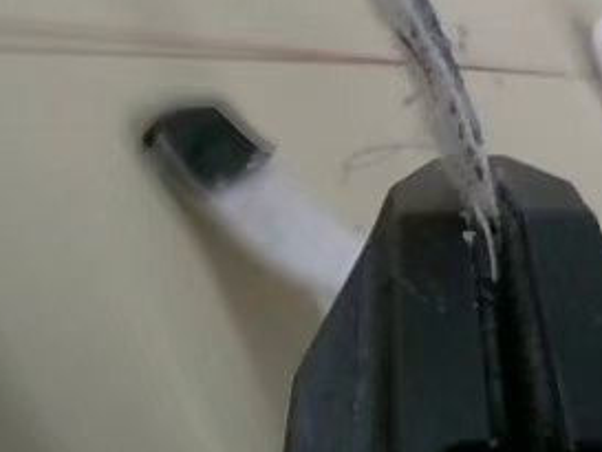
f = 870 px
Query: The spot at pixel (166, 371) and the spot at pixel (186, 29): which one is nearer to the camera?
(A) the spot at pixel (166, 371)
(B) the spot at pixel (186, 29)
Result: A
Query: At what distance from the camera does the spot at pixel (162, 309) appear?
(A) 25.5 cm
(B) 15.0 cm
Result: B
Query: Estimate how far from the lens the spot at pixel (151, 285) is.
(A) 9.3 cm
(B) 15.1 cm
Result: B
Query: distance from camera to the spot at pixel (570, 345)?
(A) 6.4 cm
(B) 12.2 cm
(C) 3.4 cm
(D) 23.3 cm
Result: A
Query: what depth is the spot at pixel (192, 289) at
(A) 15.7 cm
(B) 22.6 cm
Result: A
